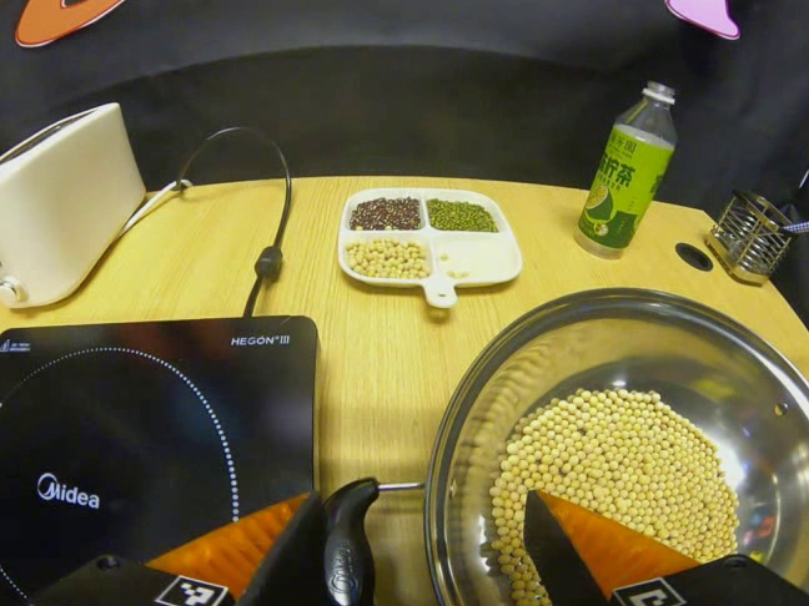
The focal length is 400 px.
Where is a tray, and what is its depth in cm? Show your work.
Position in the image: (475, 258)
Edges: (337, 244), (519, 250)
Size in pixels = √((519 - 337)² + (250 - 244)²) = 182 px
Actual size ≈ 16.3 cm
Depth = focal length × actual size / size in pixels = 400 × 16.3 / 182 = 35.8 cm
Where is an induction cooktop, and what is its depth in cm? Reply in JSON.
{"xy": [136, 420], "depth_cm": 15.7}
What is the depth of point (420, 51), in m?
0.385
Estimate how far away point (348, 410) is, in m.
0.239
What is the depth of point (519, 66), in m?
0.417
